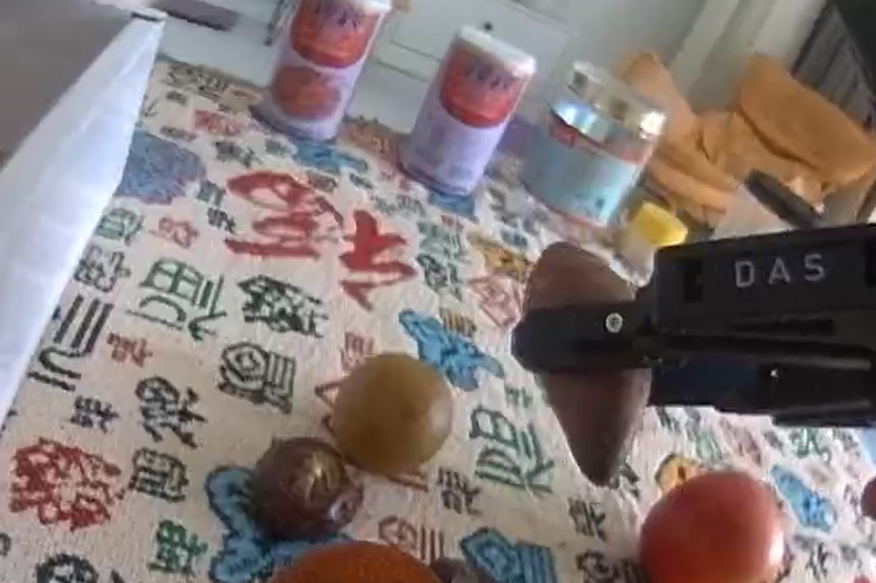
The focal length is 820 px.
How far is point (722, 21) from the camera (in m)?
2.502
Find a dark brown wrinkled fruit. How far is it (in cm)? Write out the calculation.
Position in the image: (308, 492)
Edges: (252, 488), (362, 488)
Size in pixels = 362 - 252 = 110 px
True size ≈ 4.0 cm
Distance = focal length * true size / size in pixels = 820 * 4.0 / 110 = 29.8 cm
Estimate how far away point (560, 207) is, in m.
0.620
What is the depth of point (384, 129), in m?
0.669
